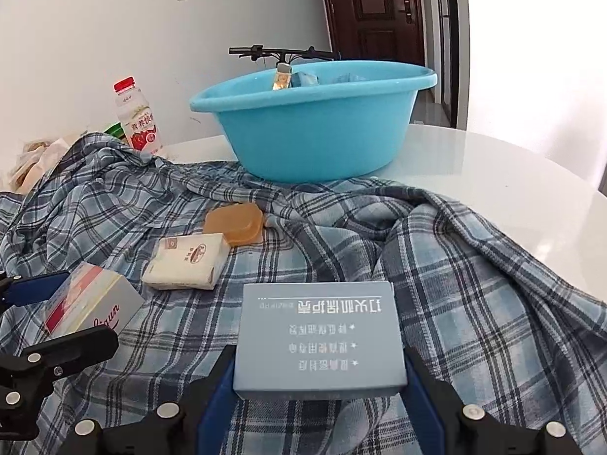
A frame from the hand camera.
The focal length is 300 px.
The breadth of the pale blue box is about 6.1 cm.
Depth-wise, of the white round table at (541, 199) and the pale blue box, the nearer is the pale blue box.
